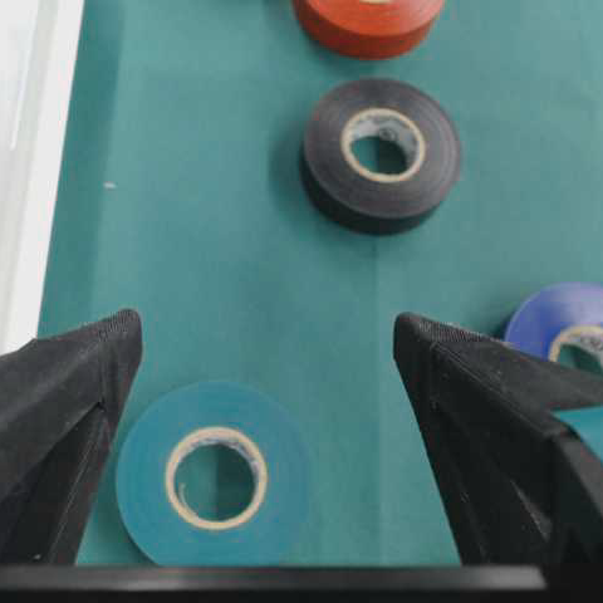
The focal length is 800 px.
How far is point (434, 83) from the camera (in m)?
0.39
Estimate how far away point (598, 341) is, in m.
0.33
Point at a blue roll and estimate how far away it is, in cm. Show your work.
Location: (231, 415)
Endpoints: (116, 473), (308, 473)
Span in the image = 308 - 116 = 192 px
Actual span ≈ 7.1 cm
Distance from the camera = focal length * actual span / span in the image = 800 * 7.1 / 192 = 29.6 cm
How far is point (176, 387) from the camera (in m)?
0.32
